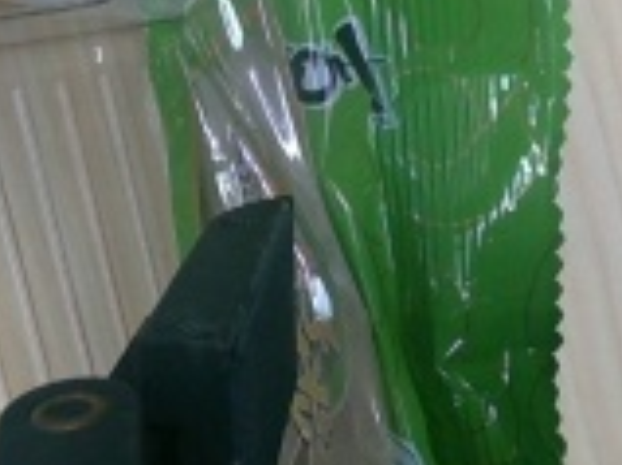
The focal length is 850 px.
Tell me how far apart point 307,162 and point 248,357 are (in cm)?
2.0

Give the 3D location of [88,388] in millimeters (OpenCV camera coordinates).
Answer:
(-18, 13, 71)

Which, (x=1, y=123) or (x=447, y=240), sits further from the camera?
(x=1, y=123)

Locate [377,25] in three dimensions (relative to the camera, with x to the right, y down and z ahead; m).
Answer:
(0.007, -0.023, 0.093)

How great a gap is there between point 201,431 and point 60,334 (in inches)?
6.32

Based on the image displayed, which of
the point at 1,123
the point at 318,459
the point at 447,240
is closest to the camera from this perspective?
the point at 447,240

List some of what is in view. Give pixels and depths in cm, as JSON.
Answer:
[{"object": "green snack packet", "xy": [436, 134], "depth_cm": 9.3}]

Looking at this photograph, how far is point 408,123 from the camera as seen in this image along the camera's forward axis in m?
0.093

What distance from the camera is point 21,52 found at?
8.54 inches

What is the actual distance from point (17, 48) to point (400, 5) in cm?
15.1

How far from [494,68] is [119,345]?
16.1 centimetres

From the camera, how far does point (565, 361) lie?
258 millimetres

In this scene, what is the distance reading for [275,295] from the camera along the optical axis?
0.285 ft

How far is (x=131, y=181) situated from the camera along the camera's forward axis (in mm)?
225

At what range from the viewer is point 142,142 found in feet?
0.739

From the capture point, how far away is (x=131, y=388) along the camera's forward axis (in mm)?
71

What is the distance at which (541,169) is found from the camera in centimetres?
8.9

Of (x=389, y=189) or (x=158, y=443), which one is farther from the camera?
(x=389, y=189)
